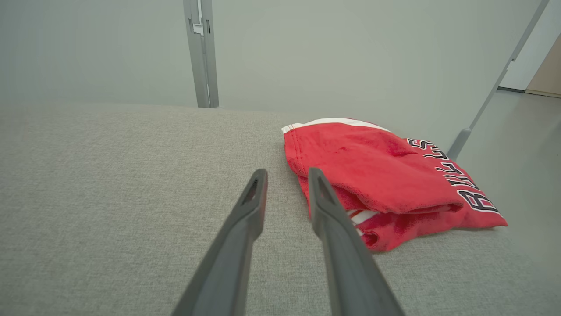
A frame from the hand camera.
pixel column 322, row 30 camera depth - 62.1 cm.
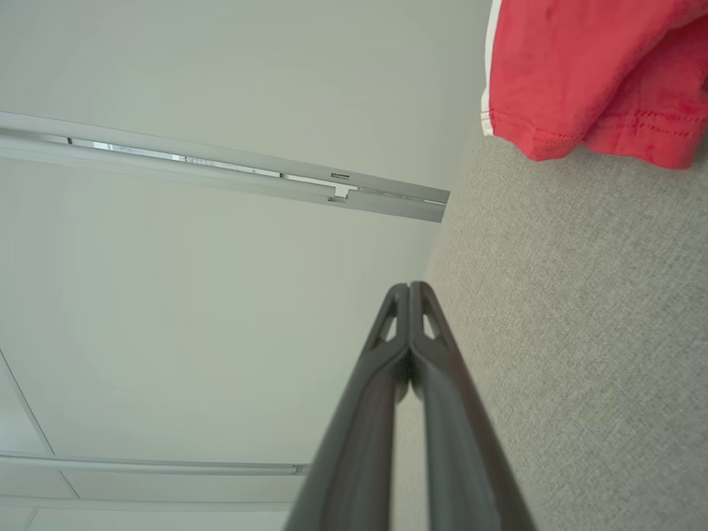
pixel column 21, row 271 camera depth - 81.1 cm.
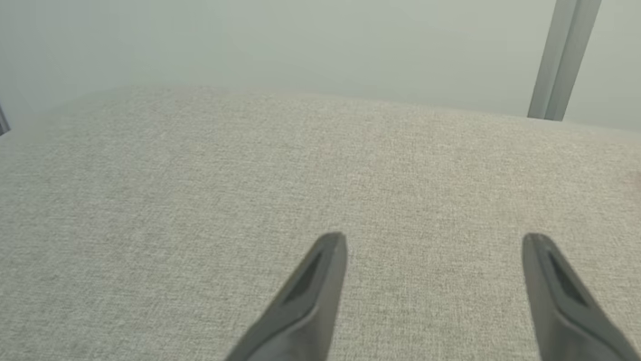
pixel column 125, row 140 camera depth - 38.3 cm.
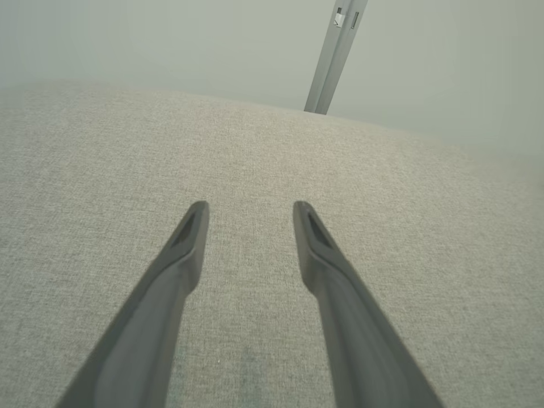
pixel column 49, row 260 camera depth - 16.3 cm.
